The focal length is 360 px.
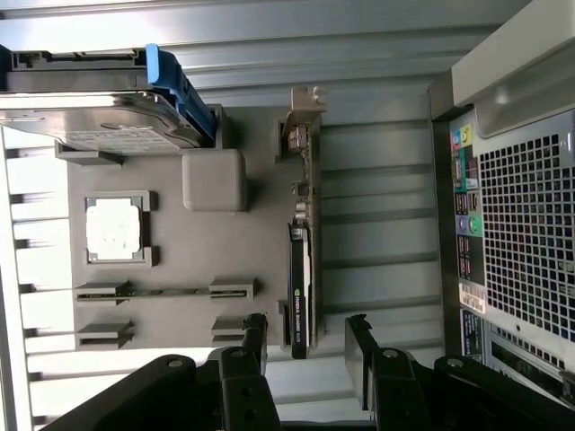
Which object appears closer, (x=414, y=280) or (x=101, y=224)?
(x=101, y=224)

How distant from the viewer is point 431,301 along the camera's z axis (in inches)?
12.37

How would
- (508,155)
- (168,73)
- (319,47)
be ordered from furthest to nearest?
(319,47) → (508,155) → (168,73)

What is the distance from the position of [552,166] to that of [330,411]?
0.855ft

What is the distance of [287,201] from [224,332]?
121 mm

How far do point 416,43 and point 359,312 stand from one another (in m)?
0.242

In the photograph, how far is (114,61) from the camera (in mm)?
154

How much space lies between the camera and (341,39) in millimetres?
308

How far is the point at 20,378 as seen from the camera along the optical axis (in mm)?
315

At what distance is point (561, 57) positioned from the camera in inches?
6.62

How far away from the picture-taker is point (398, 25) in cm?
30.8

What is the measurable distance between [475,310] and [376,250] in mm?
90

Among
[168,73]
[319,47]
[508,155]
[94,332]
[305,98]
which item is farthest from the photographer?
[319,47]

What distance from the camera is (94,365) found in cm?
31.6

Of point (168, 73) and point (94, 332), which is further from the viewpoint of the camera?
point (94, 332)

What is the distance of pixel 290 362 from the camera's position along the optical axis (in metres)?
0.316

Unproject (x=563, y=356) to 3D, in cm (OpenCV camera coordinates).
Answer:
(15.1, 7.4, 19.1)

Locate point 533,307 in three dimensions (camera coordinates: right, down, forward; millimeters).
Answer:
(151, 54, 215)

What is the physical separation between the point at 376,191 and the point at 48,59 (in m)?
0.247

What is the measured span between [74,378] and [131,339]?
0.070 m

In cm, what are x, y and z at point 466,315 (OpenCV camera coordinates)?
(15.4, 8.2, 29.9)

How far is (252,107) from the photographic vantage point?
0.304 meters

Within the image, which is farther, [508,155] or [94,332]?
[94,332]
